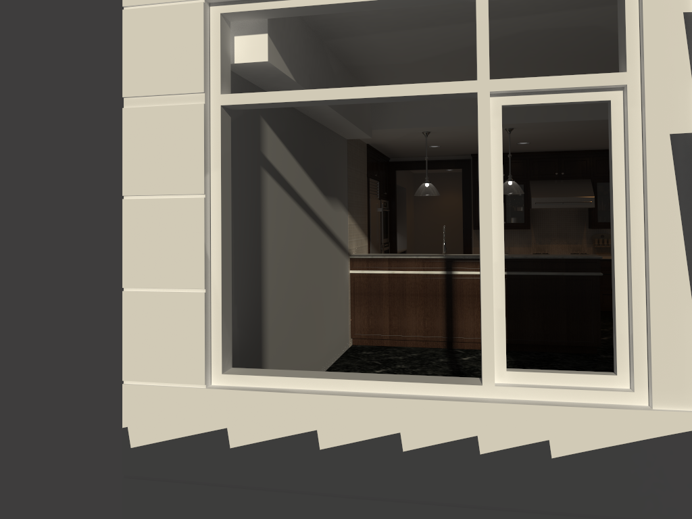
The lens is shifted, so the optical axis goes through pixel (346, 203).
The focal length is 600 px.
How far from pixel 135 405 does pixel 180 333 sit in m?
0.51

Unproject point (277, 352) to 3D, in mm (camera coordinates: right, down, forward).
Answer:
(-531, 1155, 4617)

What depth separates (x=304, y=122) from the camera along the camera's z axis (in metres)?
5.43

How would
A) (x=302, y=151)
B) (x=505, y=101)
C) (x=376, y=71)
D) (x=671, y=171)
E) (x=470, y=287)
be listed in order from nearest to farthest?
1. (x=671, y=171)
2. (x=505, y=101)
3. (x=302, y=151)
4. (x=376, y=71)
5. (x=470, y=287)

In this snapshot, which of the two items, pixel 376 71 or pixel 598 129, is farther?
pixel 598 129

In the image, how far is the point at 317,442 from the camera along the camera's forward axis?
3.19 m

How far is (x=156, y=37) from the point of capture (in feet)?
11.3

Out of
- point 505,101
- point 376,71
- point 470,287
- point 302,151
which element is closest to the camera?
point 505,101

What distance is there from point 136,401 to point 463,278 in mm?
4346

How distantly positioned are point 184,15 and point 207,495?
2.71 metres

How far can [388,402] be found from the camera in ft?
10.2

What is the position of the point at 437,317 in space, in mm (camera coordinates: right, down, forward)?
(1070, 1342, 6972)

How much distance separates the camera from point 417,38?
489 cm

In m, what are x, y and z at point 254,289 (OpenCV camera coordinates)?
(-0.64, 0.60, 4.17)

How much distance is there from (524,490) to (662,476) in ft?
2.13

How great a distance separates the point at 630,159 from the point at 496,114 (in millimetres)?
700

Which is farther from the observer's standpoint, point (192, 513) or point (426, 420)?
point (192, 513)

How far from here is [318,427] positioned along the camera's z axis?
126 inches

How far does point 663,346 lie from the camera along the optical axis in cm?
290

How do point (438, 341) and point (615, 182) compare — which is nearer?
point (615, 182)

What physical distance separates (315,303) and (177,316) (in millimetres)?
2445

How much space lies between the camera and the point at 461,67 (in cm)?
582

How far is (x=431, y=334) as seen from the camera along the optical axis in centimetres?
698
